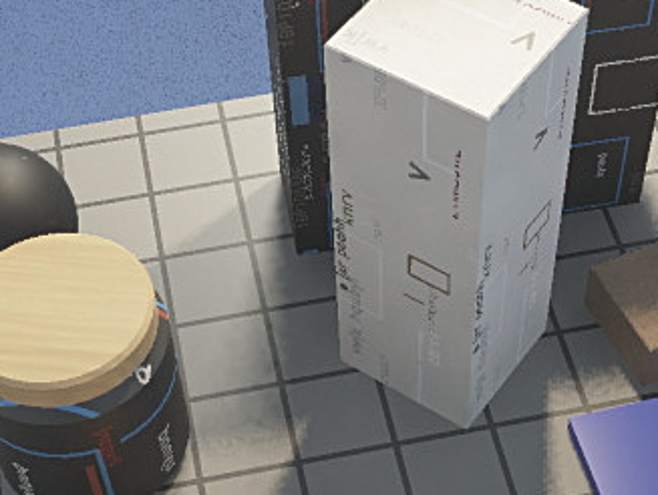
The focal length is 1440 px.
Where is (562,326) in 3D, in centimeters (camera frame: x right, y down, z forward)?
(10.5, 3.6, 64.7)

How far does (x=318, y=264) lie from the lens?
677 mm

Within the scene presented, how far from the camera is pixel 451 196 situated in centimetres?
51.3

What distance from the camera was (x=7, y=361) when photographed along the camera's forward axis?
52.8 cm

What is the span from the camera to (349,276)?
589mm

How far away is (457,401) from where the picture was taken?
60.1 cm

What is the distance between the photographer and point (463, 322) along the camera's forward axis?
1.837ft

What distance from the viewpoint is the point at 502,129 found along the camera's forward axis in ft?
1.606

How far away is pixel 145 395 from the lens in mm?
547

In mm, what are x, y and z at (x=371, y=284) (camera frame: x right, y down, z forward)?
(17, 15, 583)

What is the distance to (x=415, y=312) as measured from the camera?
0.576m

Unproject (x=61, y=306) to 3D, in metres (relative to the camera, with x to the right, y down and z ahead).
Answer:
(-0.101, 0.023, 0.544)
